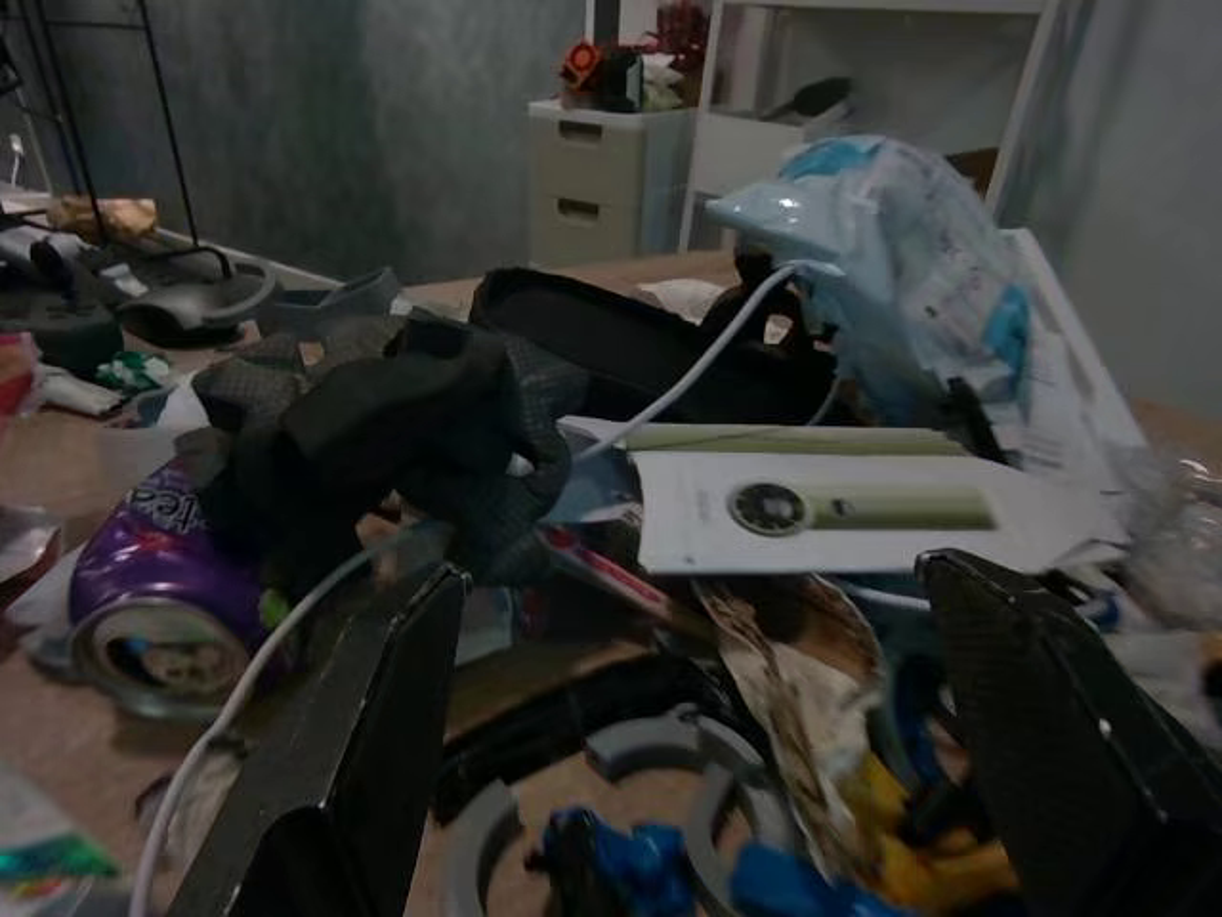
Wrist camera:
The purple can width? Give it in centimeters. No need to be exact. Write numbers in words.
Six centimetres
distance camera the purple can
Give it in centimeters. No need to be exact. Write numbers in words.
Twenty-two centimetres
